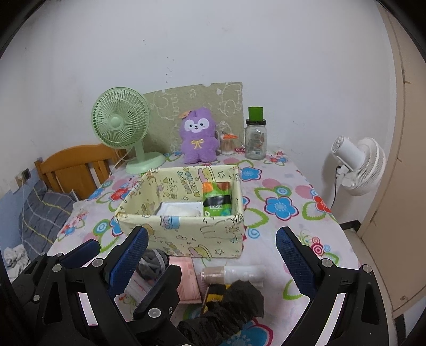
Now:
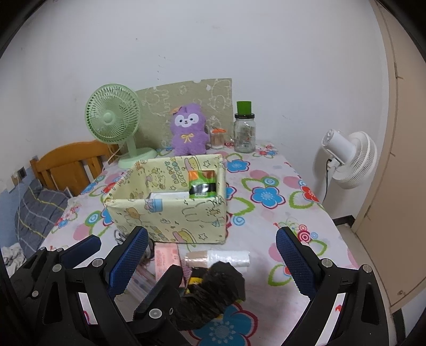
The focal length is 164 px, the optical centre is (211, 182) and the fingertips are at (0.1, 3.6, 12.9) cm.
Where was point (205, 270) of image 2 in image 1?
[224, 287]
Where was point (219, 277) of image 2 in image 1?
[239, 296]
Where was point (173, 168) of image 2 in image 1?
[186, 178]
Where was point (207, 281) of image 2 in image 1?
[227, 301]
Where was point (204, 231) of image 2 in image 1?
[221, 247]
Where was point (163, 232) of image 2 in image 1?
[179, 247]
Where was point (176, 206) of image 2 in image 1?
[194, 224]
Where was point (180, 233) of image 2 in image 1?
[196, 248]
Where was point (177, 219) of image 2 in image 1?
[195, 236]
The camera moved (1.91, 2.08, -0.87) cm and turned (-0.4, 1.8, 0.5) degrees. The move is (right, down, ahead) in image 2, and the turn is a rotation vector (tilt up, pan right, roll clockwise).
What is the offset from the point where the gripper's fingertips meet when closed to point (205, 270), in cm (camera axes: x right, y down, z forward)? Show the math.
In image 1: (224, 287)
Lens distortion: too large to triangulate
Depth by eye ≈ 20.0 cm
Right of the camera ≈ -0.8 cm
Down from the camera ≈ 11.9 cm
Offset = (right, down, depth) - fingertips = (-0.8, 11.9, 20.0) - (0.1, 3.6, 12.9) = (-0.9, 8.3, 7.1) cm
Between the fingers? no
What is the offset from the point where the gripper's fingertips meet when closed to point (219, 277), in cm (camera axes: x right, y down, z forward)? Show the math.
In image 1: (239, 296)
Lens distortion: too large to triangulate
Depth by eye ≈ 16.3 cm
Right of the camera ≈ 0.9 cm
Down from the camera ≈ 10.8 cm
Offset = (right, down, depth) - fingertips = (0.9, 10.8, 16.3) - (0.1, 3.6, 12.9) = (0.8, 7.2, 3.4) cm
Between the fingers? no
